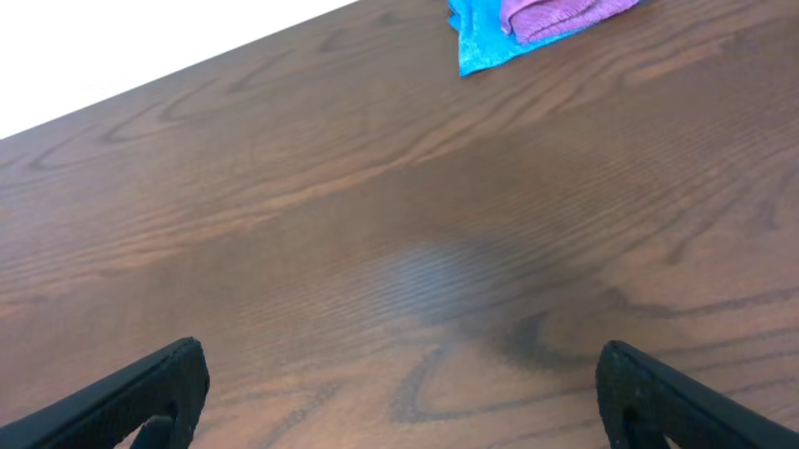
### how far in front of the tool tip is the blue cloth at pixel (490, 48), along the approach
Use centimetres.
41.9 centimetres forward.

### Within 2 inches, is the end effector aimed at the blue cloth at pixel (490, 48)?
no

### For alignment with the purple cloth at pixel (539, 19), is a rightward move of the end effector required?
yes

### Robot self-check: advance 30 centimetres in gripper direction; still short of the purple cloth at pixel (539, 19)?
yes

